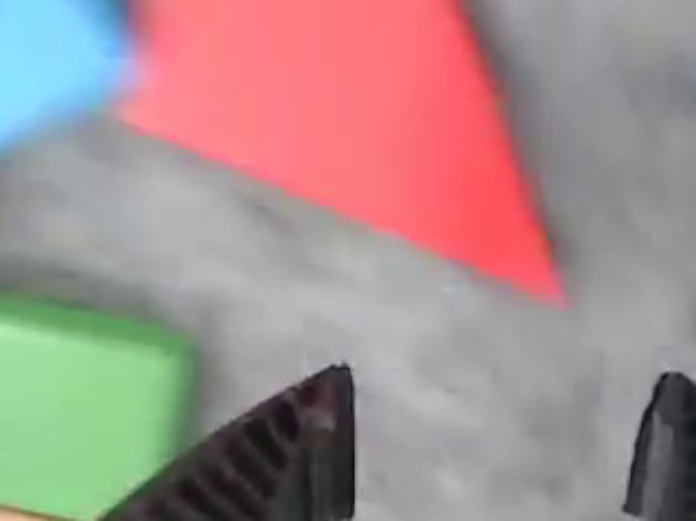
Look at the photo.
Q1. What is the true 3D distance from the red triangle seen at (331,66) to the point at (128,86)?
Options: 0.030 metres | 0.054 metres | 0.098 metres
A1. 0.030 metres

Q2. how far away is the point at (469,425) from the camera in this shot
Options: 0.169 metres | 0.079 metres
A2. 0.169 metres

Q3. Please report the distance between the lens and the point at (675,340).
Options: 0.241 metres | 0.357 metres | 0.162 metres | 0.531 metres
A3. 0.162 metres

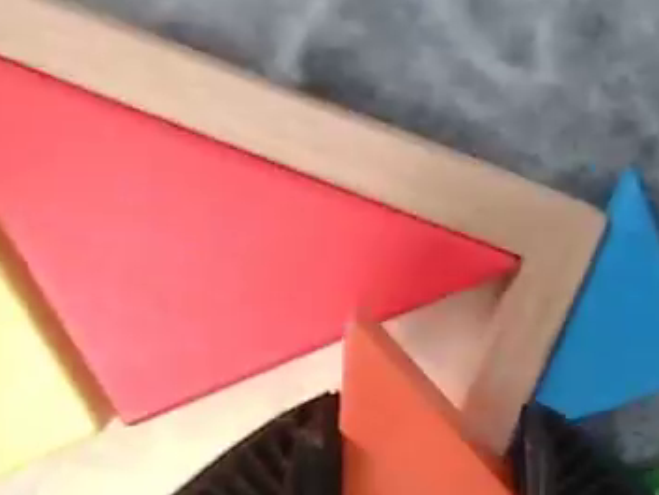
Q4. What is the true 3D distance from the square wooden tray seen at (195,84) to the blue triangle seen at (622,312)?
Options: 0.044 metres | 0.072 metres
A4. 0.072 metres

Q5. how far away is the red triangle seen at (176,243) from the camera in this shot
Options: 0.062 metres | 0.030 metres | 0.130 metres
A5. 0.130 metres

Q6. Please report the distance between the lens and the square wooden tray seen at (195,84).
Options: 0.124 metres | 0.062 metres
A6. 0.124 metres

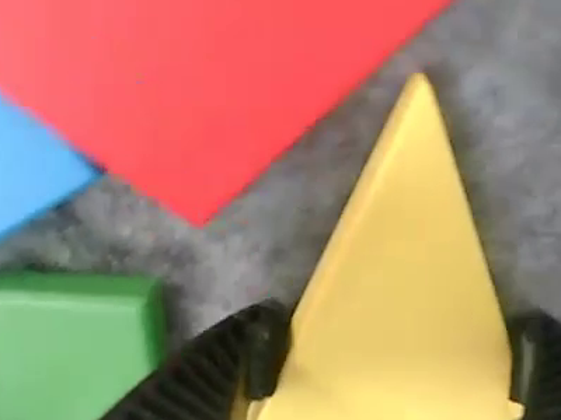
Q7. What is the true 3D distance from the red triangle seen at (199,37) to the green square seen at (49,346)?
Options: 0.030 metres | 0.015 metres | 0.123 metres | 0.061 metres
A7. 0.061 metres

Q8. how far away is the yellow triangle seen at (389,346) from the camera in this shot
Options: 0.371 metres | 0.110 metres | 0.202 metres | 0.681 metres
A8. 0.110 metres

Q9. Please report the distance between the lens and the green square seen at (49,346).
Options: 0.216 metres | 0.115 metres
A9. 0.115 metres

